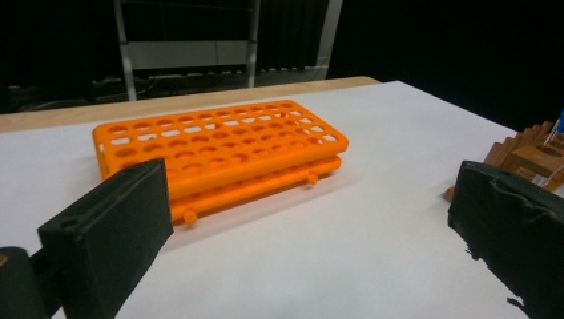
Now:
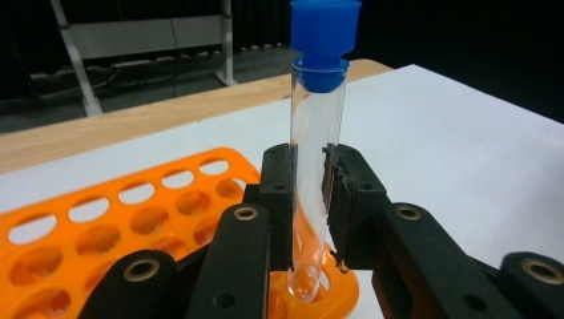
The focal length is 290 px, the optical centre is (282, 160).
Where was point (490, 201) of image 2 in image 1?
[421, 146]
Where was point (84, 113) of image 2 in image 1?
hidden
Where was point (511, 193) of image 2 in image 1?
[435, 144]
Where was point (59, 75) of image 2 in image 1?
[104, 82]
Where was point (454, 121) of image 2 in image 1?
[414, 112]
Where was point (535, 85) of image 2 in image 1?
[495, 105]
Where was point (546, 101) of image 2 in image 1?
[502, 118]
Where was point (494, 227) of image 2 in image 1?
[419, 155]
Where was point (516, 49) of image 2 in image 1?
[482, 78]
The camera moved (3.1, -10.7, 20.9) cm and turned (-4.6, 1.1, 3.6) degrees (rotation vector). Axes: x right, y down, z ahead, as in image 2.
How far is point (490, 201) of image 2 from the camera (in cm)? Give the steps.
In image 1: (421, 146)
Lens distortion: small
Without the rotation = (421, 146) rotated by (4.6, -1.1, -3.6) degrees = (413, 114)
Disparity in y = 114 - 201 = -87 px
Pixels from centre = 114 - 160 = -46 px
Depth = (focal length * move down - pixels from centre * move ahead) / disparity = (290 * (-10.7) - (-46) * 20.9) / (-87) = (-3103 - (-961.4)) / (-87) = -2141.6 / (-87) = 24.6 cm
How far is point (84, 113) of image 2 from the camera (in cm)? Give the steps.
In image 1: hidden, so can't triangulate
Estimated depth ≈ 143.0 cm
